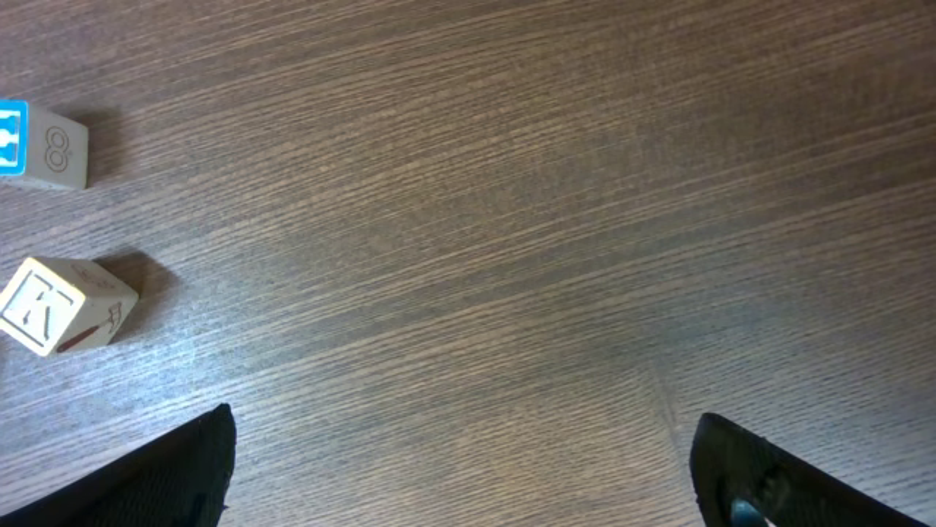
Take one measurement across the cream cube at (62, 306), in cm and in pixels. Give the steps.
Physical span ≈ 4.1 cm
Edge pixels: (32, 349), (93, 263)
Span in the image = √((93 − 32)² + (349 − 263)²) = 105 px
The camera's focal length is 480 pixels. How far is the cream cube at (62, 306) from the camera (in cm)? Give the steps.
Depth = focal length × physical span ÷ span in the image = 480 × 4.1 ÷ 105 = 18.7 cm
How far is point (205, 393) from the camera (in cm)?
21.1
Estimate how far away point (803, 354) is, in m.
0.21
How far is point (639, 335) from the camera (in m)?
0.21
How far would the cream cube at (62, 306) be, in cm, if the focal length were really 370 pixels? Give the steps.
Depth = focal length × physical span ÷ span in the image = 370 × 4.1 ÷ 105 = 14.4 cm
